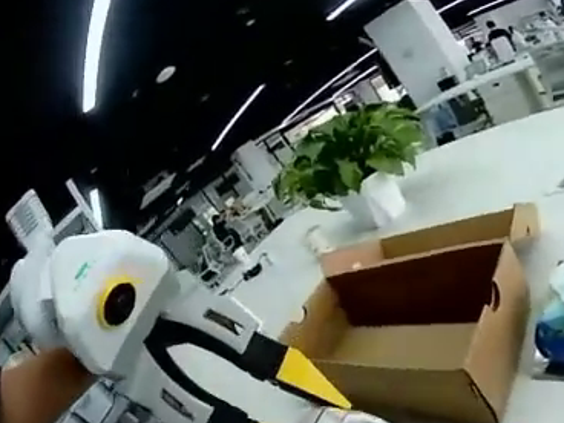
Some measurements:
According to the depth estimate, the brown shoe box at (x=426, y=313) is 36.2 centimeters from the camera.
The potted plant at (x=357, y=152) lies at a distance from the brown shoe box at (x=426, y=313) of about 44.5 centimeters.
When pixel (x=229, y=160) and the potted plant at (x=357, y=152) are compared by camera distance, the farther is pixel (x=229, y=160).
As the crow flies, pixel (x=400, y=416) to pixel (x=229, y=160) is 660.4 centimeters.
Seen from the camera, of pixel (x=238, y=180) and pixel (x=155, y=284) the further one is pixel (x=238, y=180).
